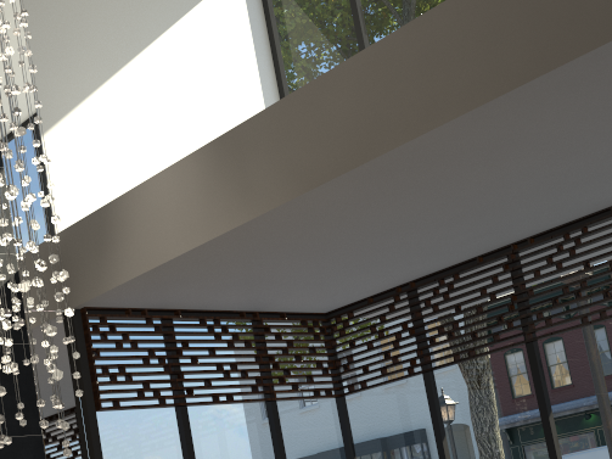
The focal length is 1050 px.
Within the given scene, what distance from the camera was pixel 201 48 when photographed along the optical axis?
8181mm

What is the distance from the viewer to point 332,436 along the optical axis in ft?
25.7

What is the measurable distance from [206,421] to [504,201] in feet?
8.28

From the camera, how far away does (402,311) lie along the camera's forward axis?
7.63m

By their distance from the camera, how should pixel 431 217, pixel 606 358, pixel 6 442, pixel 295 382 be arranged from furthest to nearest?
pixel 295 382 > pixel 606 358 > pixel 431 217 > pixel 6 442

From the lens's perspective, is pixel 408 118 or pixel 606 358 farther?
pixel 606 358

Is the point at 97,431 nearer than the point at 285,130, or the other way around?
the point at 285,130

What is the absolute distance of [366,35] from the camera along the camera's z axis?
8.08m

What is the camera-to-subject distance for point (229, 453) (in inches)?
278

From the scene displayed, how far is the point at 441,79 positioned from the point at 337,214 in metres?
1.18

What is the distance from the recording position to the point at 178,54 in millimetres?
7978

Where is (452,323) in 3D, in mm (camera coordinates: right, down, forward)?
(1001, 649, 7214)

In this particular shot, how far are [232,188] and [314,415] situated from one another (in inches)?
110

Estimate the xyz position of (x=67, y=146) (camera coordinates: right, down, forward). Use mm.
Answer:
(-1557, -525, 6957)

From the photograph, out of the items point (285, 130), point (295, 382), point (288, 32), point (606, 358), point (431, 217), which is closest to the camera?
point (285, 130)

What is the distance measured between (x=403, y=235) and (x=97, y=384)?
81.2 inches

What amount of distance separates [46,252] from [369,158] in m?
2.59

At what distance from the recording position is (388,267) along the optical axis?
696cm

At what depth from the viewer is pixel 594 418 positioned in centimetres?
649

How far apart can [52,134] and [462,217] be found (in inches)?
107

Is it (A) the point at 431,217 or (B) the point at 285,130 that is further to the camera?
(A) the point at 431,217

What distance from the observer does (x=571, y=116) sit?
4.79m

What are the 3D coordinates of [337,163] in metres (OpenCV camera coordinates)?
(0.15, -0.29, 5.00)
